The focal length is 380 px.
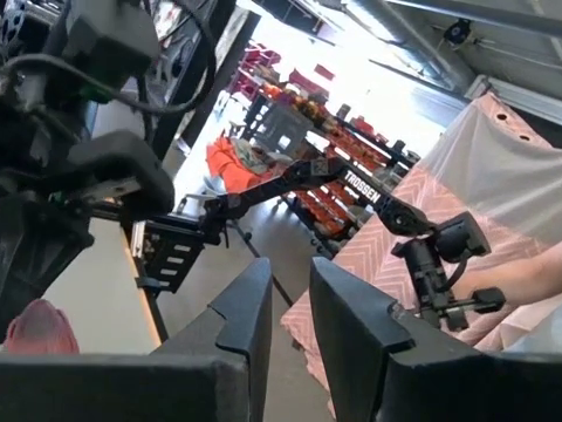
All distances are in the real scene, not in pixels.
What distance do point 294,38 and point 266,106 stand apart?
1982mm

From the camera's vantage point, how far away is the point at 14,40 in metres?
0.25

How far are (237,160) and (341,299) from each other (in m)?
2.91

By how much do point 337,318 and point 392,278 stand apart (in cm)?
210.1

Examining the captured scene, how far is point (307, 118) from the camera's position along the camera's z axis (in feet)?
13.41

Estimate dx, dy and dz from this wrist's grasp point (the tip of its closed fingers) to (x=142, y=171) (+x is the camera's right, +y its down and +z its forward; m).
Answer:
(-0.078, -0.042, 0.093)

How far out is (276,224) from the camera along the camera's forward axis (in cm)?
404.1

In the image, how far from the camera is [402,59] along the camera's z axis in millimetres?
5724

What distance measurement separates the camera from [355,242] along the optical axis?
2.34 m

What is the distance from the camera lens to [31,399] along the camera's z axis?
33mm

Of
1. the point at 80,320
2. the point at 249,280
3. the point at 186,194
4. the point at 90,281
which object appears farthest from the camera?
the point at 186,194

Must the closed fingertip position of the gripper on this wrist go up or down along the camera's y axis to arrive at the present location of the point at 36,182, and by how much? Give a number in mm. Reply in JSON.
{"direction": "up", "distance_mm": 37}

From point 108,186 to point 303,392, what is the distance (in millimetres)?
2109

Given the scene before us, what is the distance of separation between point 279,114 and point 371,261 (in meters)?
2.23

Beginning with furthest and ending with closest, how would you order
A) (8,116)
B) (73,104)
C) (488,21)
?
1. (488,21)
2. (73,104)
3. (8,116)

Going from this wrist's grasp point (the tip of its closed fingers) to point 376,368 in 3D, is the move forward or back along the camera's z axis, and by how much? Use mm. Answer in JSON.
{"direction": "back", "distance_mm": 46}

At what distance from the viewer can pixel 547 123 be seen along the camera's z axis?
1.80 m

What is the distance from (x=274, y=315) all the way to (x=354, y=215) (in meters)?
1.65

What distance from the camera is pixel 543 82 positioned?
5.26 m

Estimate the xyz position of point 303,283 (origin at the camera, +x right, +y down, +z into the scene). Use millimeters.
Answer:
(186, 604, 3200)

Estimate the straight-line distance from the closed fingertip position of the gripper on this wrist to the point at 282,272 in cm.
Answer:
307.2

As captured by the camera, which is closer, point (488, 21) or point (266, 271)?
point (266, 271)

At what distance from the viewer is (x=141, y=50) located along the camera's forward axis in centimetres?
23.2

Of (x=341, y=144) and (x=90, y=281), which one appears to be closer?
(x=90, y=281)

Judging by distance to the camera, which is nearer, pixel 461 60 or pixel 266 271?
pixel 266 271

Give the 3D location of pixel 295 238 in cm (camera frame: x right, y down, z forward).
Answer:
(14.5, 28.6, 395.6)

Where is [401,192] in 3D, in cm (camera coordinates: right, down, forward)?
(67.2, -10.2, 219.3)
